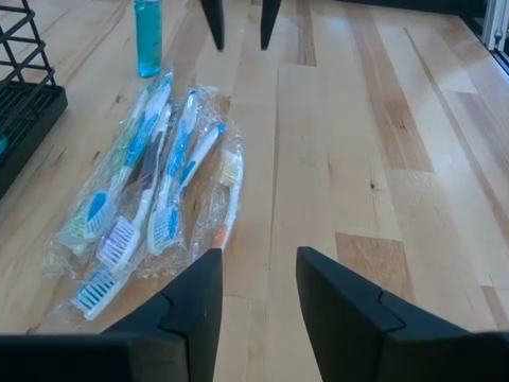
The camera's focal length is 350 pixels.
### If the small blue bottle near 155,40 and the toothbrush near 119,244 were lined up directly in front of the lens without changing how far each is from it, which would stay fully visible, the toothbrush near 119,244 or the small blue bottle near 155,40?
the toothbrush

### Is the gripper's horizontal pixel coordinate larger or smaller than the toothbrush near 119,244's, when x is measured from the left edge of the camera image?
larger

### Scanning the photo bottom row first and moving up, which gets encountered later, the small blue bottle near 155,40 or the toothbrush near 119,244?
the small blue bottle

